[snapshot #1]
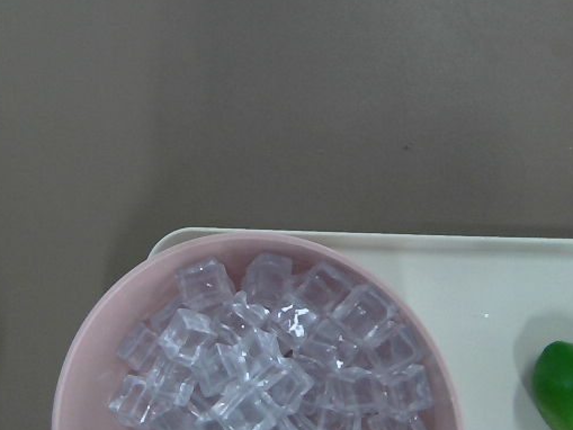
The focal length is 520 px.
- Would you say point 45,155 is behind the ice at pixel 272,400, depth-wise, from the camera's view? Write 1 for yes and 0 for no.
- 1
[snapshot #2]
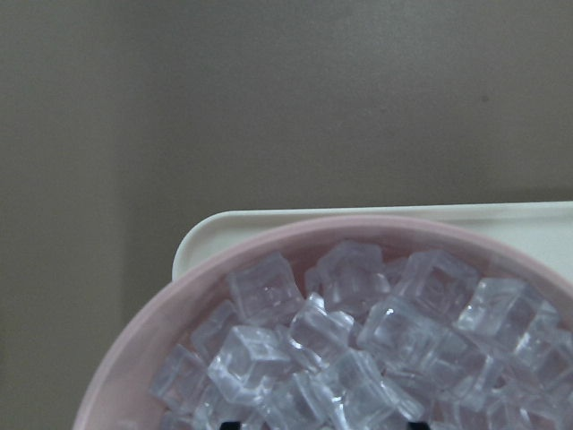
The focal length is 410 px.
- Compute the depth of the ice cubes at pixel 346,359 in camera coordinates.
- 16.0 cm
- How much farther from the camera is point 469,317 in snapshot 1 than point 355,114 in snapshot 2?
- 9.9 cm
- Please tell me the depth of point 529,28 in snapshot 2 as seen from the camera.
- 22.3 cm
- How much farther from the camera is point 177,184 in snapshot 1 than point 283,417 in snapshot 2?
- 20.1 cm
